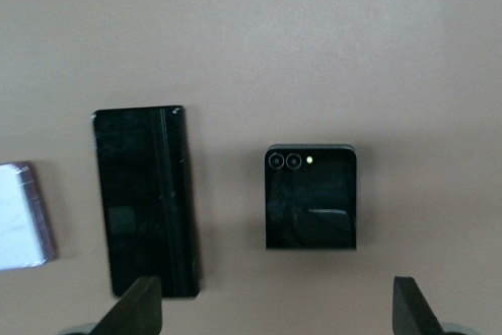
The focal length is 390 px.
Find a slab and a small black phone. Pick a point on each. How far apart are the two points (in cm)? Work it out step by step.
Slab: at (146, 200), depth ≈ 31.1 cm
Small black phone: at (310, 200), depth ≈ 30.1 cm
Gap in the image plane ≈ 13.0 cm
Depth gap = 31.1 - 30.1 = 1.0 cm
Distance = √(gap in the image plane² + depth gap²) = √(13.0² + 1.0²) = 13.0 cm
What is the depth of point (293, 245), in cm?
30.7
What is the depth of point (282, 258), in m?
0.33
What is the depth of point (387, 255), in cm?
32.2
